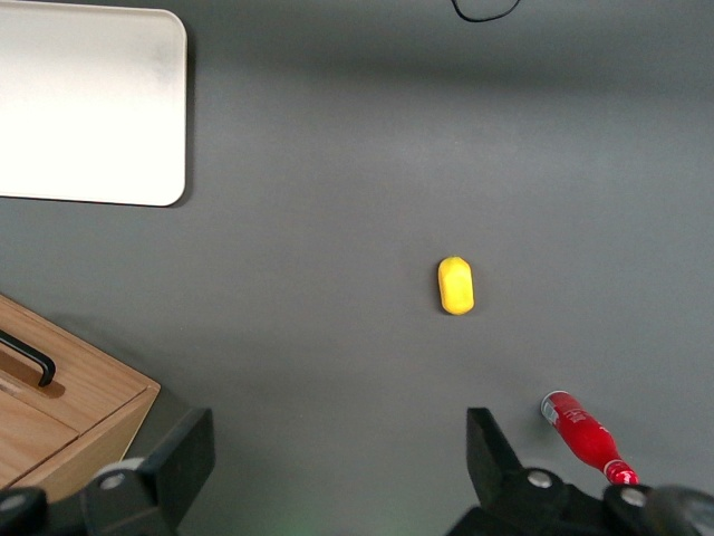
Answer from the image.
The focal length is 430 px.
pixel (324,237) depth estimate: 24.8 inches.
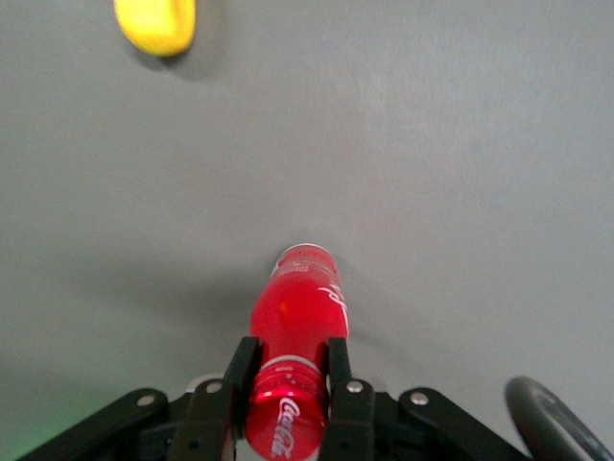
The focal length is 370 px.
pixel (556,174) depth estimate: 11.6 inches.
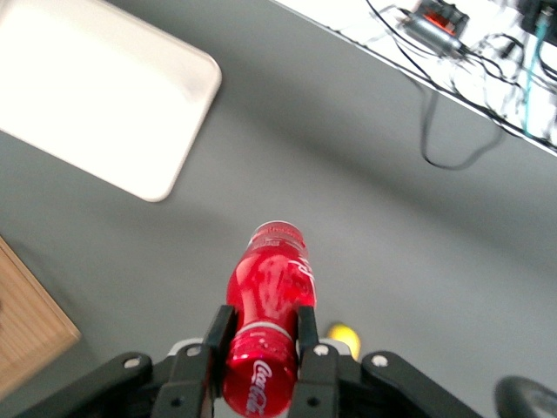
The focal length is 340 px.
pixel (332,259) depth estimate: 23.8 inches.
